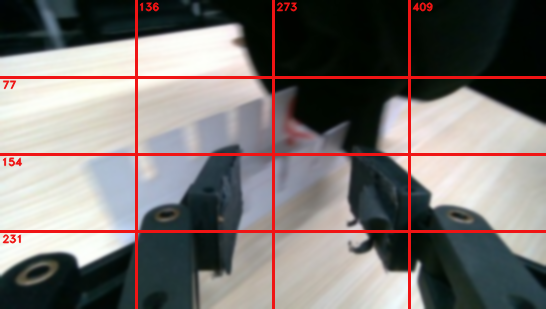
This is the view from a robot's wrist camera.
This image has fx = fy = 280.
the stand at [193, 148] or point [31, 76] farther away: point [31, 76]
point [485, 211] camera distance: 10.8 inches
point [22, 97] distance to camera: 11.8 inches
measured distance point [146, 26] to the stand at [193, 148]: 37.8 inches
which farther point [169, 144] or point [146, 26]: point [146, 26]
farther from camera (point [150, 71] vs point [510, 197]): point [150, 71]
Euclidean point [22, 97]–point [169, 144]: 9.0 inches
